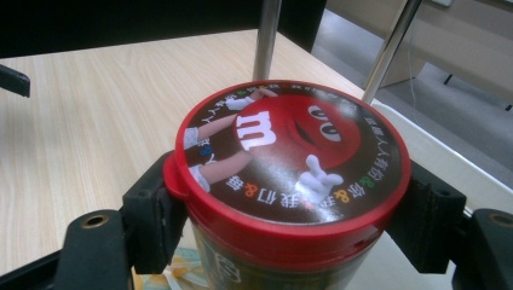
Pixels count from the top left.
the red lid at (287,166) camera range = 7 cm
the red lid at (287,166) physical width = 6 cm
